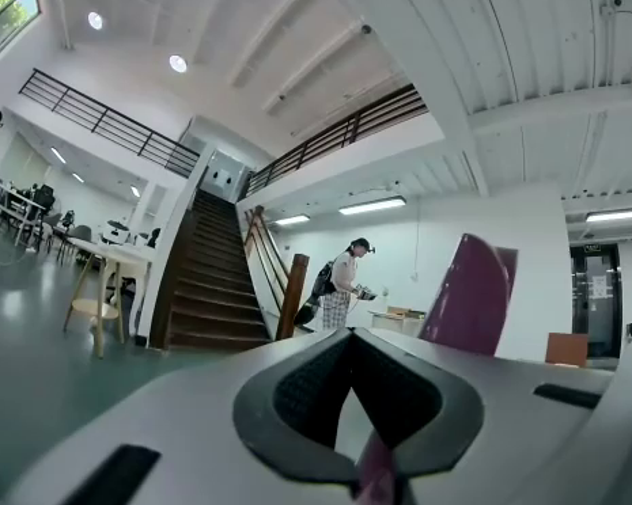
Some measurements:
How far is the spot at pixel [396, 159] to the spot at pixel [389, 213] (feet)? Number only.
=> 4.7
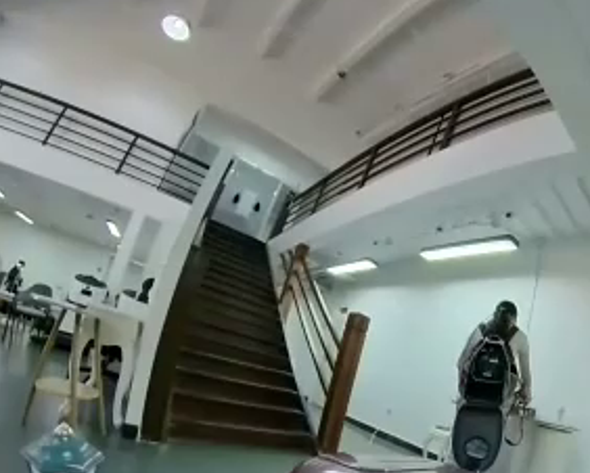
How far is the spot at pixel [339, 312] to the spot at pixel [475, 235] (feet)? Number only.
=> 9.7
